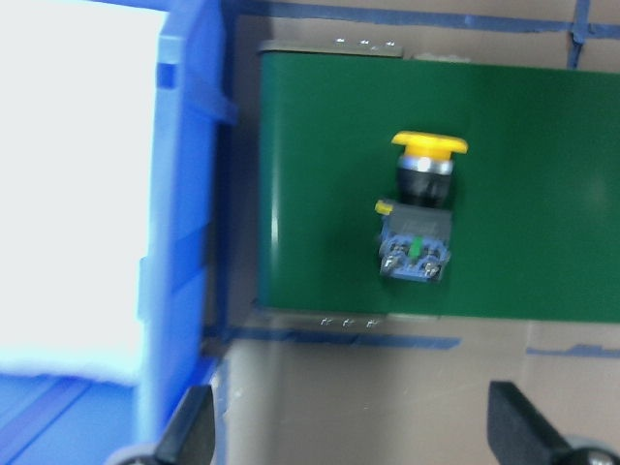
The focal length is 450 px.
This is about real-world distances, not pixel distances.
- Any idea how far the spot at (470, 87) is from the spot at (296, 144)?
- 110 millimeters
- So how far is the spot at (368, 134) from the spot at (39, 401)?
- 272 millimeters
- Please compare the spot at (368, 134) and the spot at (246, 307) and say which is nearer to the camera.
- The spot at (368, 134)
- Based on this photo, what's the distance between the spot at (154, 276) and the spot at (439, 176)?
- 172 millimeters
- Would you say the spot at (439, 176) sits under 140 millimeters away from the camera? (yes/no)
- No
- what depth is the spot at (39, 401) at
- 289 millimeters
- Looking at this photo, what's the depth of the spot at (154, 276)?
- 230 millimeters
